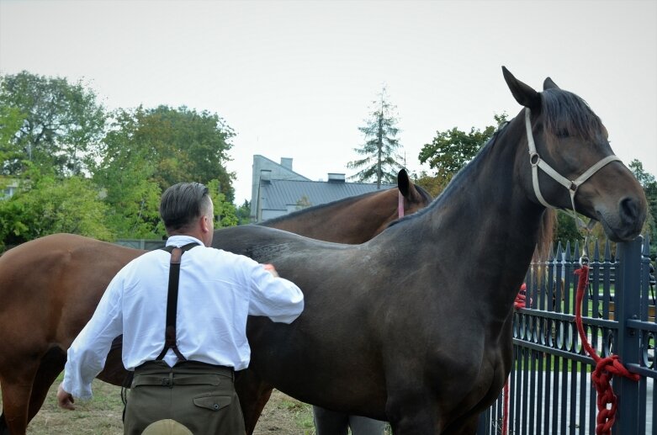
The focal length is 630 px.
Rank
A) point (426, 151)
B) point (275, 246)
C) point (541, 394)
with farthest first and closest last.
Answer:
point (426, 151) > point (541, 394) > point (275, 246)

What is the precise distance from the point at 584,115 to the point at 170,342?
203 centimetres

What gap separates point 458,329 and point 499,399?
3.08 metres

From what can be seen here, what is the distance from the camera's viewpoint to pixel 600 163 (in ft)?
8.86

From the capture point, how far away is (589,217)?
2.83 metres

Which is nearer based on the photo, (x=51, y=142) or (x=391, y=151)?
(x=51, y=142)

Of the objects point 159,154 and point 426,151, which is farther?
point 159,154

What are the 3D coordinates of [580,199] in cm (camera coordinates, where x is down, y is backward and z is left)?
(-8, -275, -109)

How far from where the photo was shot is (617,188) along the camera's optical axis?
2635 millimetres

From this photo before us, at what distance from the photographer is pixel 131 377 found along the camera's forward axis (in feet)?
10.9

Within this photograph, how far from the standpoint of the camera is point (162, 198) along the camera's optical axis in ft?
8.71

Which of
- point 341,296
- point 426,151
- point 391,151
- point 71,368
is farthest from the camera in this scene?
point 391,151

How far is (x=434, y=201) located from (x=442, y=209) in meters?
0.11

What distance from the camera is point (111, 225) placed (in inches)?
1394

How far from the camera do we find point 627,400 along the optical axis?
11.0 feet

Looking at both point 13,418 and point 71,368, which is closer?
point 71,368

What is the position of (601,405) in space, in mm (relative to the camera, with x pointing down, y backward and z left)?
(1020, -3434, -1482)

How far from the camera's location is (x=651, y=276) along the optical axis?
139 inches

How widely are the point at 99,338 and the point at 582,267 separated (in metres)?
2.38

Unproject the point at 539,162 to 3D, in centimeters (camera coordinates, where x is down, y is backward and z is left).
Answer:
(-25, -286, -96)

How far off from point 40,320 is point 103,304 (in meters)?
2.13

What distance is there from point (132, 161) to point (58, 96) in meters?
14.4

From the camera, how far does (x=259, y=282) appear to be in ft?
8.77
